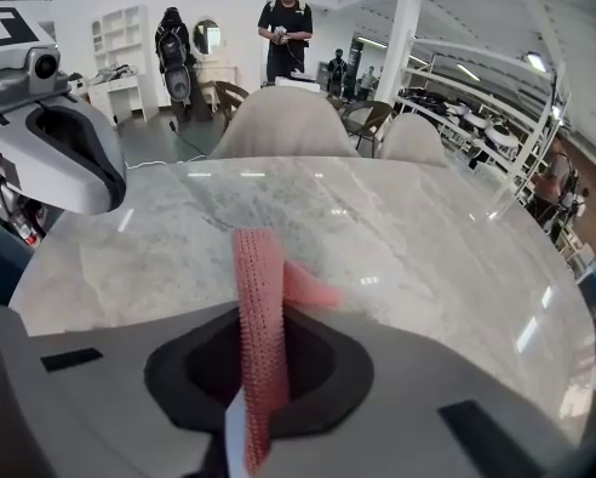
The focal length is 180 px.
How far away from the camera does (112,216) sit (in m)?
0.14

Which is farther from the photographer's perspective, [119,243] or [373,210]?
[373,210]

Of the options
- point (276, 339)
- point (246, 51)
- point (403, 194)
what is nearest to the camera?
point (276, 339)

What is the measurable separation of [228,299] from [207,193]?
0.413 ft

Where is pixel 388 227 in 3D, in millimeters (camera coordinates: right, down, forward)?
(109, -12, 215)

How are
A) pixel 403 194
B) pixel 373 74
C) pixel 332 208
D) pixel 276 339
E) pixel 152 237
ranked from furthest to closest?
pixel 373 74 → pixel 403 194 → pixel 332 208 → pixel 152 237 → pixel 276 339

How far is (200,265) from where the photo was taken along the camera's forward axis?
5.43 inches

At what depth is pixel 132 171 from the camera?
0.18 metres

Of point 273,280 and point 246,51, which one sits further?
point 246,51

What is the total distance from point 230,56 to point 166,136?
1.65 meters

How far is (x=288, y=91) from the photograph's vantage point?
0.40m

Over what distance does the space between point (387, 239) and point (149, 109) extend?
12.174ft

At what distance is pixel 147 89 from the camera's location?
1690mm

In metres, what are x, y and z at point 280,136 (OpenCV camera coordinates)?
(-0.044, -0.293, 0.472)

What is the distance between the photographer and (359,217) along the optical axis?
8.46 inches

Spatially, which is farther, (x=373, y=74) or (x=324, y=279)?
(x=373, y=74)

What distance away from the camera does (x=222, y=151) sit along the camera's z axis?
401 mm

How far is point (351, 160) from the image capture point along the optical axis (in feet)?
1.01

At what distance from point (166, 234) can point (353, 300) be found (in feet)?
0.58

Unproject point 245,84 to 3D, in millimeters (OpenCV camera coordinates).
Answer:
(-780, -2498, 2239)

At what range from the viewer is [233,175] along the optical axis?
218 mm

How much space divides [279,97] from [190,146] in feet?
6.38

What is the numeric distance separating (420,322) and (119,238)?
0.947 feet
